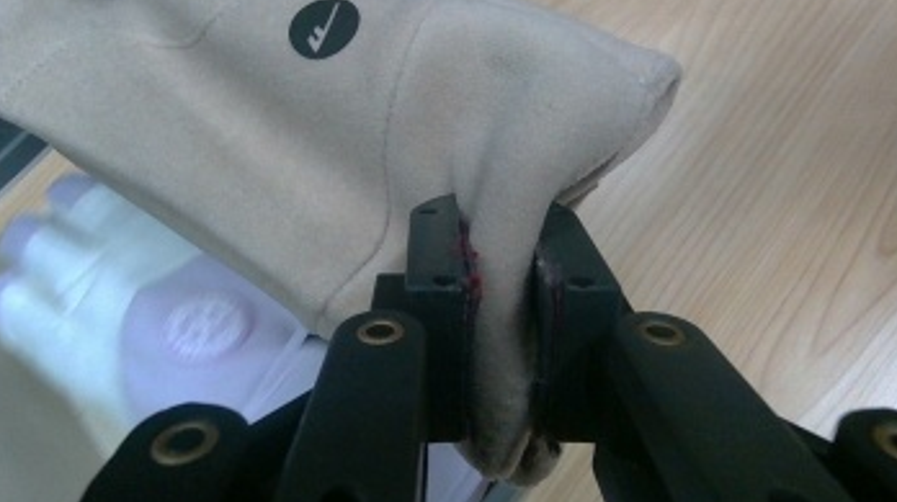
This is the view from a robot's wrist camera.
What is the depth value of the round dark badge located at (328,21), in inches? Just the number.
4.9
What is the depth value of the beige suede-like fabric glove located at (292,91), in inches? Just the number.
4.8
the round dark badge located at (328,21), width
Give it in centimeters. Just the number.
1.6
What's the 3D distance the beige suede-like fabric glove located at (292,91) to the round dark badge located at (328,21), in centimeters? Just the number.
1.8
